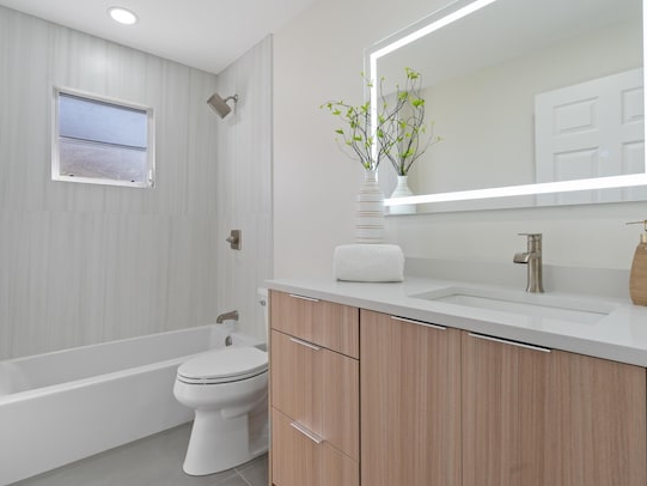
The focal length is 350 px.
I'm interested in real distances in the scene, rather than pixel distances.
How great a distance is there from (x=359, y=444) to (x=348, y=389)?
0.16m

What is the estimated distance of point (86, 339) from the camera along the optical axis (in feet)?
7.73

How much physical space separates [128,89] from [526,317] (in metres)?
2.91

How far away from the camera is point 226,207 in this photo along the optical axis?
292cm

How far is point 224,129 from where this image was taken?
2.96 metres

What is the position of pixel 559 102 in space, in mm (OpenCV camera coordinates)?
(769, -459, 1173)

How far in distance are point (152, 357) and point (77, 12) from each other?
7.76ft

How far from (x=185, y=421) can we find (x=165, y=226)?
1.45m

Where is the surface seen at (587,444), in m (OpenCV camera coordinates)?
(0.46, 0.36, 0.63)

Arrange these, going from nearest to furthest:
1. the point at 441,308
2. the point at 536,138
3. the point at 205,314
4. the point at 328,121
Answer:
1. the point at 441,308
2. the point at 536,138
3. the point at 328,121
4. the point at 205,314

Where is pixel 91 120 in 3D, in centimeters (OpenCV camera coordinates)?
(-168, -88, 246)

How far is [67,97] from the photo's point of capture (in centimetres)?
235

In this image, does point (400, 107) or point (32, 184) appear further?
point (32, 184)

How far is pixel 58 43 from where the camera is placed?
2.27 meters

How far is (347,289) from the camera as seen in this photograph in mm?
1184

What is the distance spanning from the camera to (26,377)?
206cm

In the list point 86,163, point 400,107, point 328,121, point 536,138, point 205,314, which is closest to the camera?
point 536,138

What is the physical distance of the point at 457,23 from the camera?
143cm

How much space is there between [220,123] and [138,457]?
97.8 inches

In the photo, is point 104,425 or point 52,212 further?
point 52,212

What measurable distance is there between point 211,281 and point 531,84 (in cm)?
260

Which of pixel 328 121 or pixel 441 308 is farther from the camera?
pixel 328 121

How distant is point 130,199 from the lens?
258 cm
